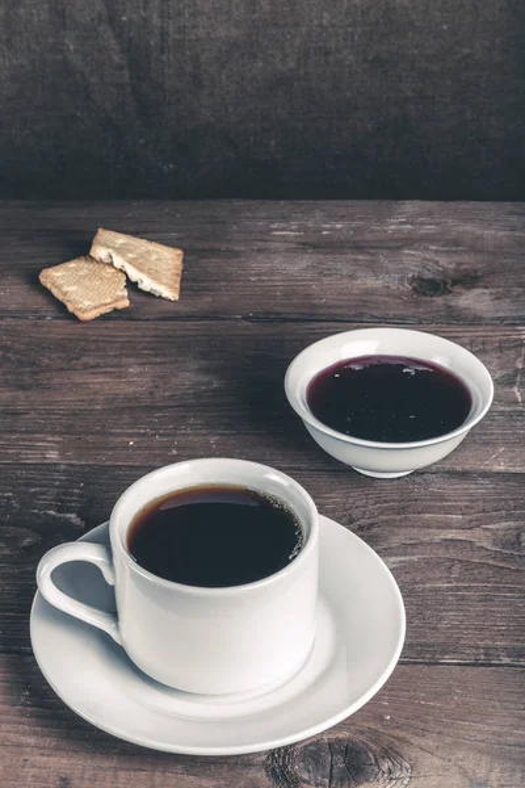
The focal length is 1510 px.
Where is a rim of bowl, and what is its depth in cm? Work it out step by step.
Pixel: (374, 443)
Opposite edges: (285, 390), (492, 398)
Apparent span = sqrt((492 - 285)^2 + (398 - 390)^2) = 207 px
Physical span: about 9.7 cm
Depth = focal length * physical span / apparent span = 1510 * 9.7 / 207 = 70.8 cm
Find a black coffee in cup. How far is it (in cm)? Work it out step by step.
Pixel: (215, 536)
Opposite edges: (127, 539), (302, 533)
Apparent span = sqrt((302 - 127)^2 + (539 - 533)^2) = 175 px
Physical span: about 6.8 cm
Depth = focal length * physical span / apparent span = 1510 * 6.8 / 175 = 58.7 cm
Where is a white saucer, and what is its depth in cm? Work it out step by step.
Pixel: (232, 717)
Opposite edges: (51, 686), (403, 638)
Apparent span = sqrt((403 - 51)^2 + (686 - 638)^2) = 355 px
Physical span: about 13.5 cm
Depth = focal length * physical span / apparent span = 1510 * 13.5 / 355 = 57.4 cm
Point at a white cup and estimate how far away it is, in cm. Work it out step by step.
Pixel: (197, 613)
Opposite edges: (42, 558), (315, 619)
Apparent span = sqrt((315 - 42)^2 + (619 - 558)^2) = 280 px
Physical span: about 10.5 cm
Depth = focal length * physical span / apparent span = 1510 * 10.5 / 280 = 56.6 cm
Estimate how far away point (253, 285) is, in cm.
89.7
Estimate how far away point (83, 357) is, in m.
0.822
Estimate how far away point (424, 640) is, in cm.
62.5
